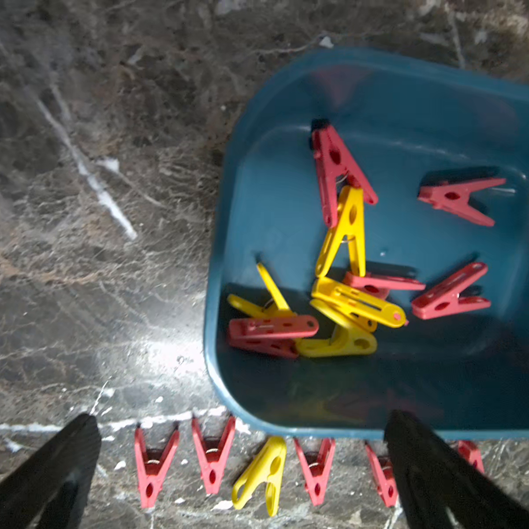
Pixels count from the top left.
Prompt: To point the jaws dead-on at the storage box seen at (418, 92), how much should they move horizontally and vertically in the gripper frame? Tell me briefly.
Response: 0.081 m to the right and 0.090 m up, roughly.

Prompt: how far forward along the tool axis is the storage box seen at (418, 92) relative to the finger tips
Tell me briefly.
Response: 0.088 m in the pointing direction.

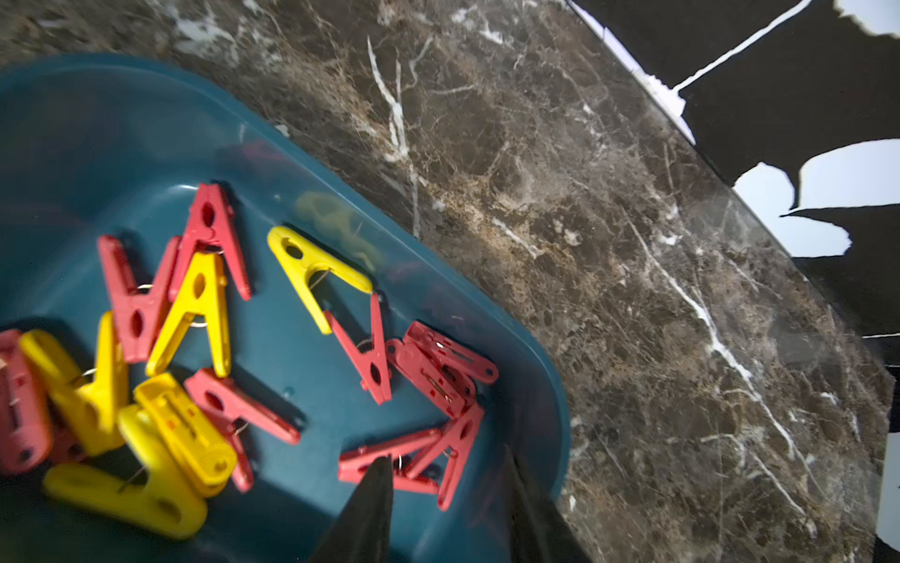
Prompt: To point the jaws dead-on at the teal storage box seen at (73, 146), how much should they move horizontally and vertically in the gripper frame? Tell me briefly.
Response: 0.142 m to the left and 0.080 m up, roughly.

Prompt: how far forward along the tool axis is the red clothespin seen at (460, 448) relative to the finger tips
Tell me briefly.
Response: 0.061 m in the pointing direction.

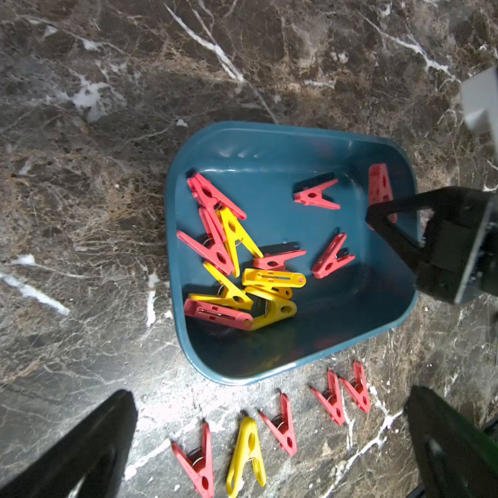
Prompt: To point the jaws dead-on at the teal storage box seen at (264, 150), how much should they move horizontally and vertically in the gripper frame? Tell me briefly.
Response: 0.003 m to the left and 0.046 m up, roughly.

Prompt: how far forward along the tool axis is the teal storage box seen at (264, 150) relative to the finger tips
Tell me briefly.
Response: 0.177 m in the pointing direction.

